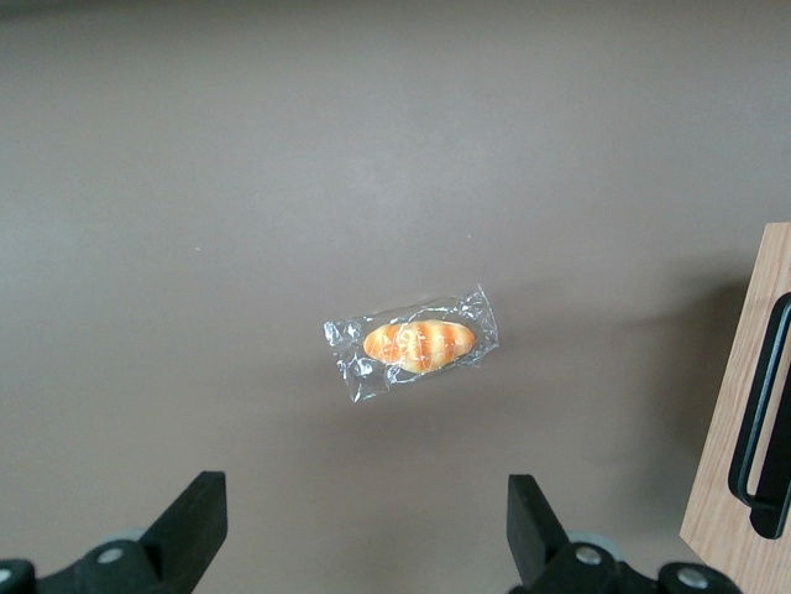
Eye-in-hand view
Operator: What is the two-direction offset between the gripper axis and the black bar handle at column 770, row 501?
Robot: 29.3 cm to the right; 12.8 cm down
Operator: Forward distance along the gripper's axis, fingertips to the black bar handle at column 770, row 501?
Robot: 17.6 cm
